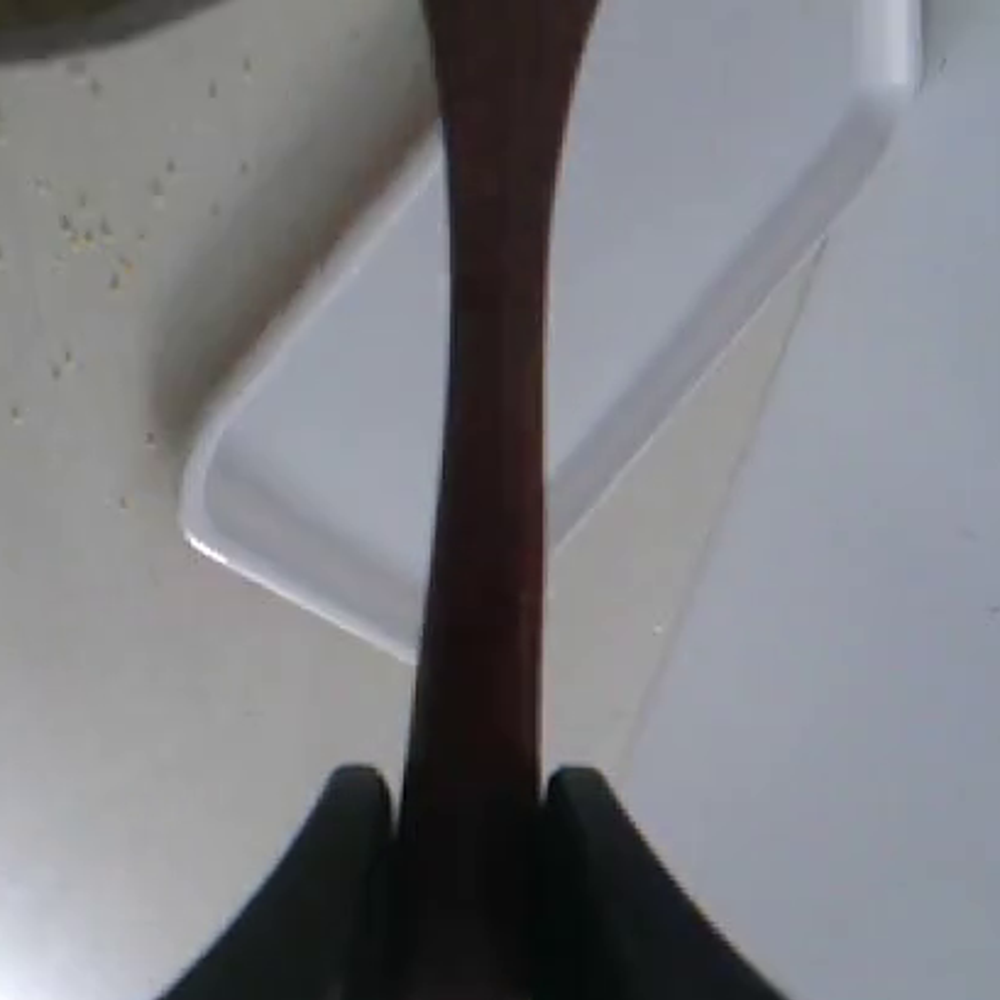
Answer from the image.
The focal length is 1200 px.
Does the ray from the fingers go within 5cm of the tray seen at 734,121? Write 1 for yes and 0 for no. 0
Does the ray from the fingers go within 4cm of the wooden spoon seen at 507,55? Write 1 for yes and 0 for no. 0
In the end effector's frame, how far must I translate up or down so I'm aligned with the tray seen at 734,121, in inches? Up: 2.4in.
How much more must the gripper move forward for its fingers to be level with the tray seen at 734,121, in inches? Approx. 11.0in.
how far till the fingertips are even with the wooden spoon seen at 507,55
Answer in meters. Approx. 0.011m.
